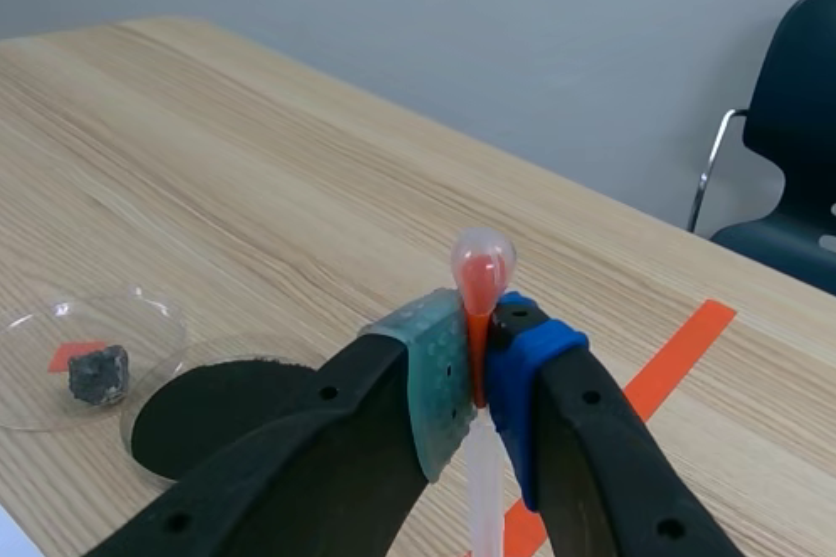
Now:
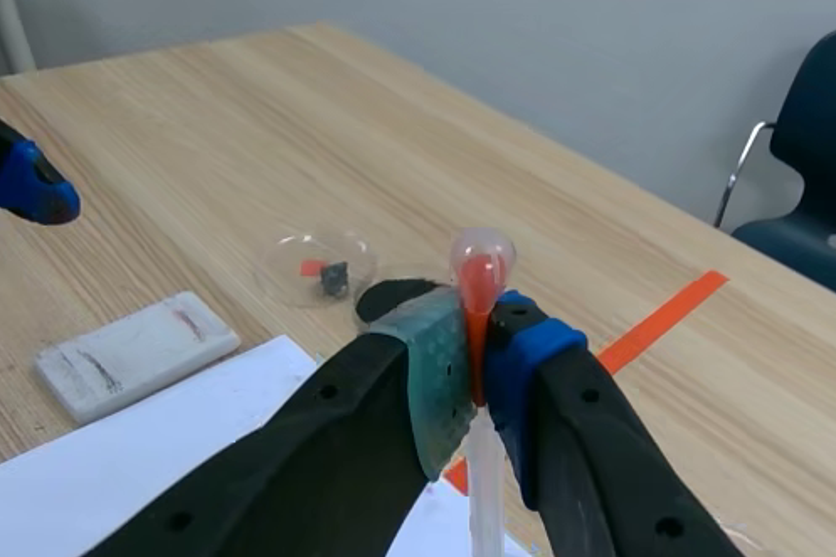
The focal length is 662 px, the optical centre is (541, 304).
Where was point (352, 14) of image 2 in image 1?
[228, 14]
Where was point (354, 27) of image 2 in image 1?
[233, 30]
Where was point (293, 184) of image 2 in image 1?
[74, 221]
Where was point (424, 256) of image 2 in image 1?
[271, 320]
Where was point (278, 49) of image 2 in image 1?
[100, 46]
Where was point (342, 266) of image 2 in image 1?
[109, 355]
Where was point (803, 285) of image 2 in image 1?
out of view
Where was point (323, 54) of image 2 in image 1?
[164, 49]
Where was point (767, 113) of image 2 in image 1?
[737, 99]
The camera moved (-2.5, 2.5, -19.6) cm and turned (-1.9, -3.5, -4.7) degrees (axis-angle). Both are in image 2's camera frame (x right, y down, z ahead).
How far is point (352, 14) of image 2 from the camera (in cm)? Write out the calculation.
In image 1: (228, 14)
Lens distortion: small
Without the rotation = (228, 14) rotated by (1.9, 3.5, 4.7) degrees = (297, -28)
Shift in x = 297 − 352 = -55 px
Pixels from centre = 297 − 541 = -244 px
Depth = (focal length × move right − pixels from centre × move ahead) ÷ shift = (662 × (-2.5) − (-244) × (-19.6)) ÷ (-55) = (-1655 − 4782.4) ÷ (-55) = -6437.4 ÷ (-55) = 117.0 cm
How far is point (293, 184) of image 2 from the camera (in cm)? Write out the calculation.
In image 1: (74, 221)
Lens distortion: too large to triangulate
Depth ≈ 60.7 cm
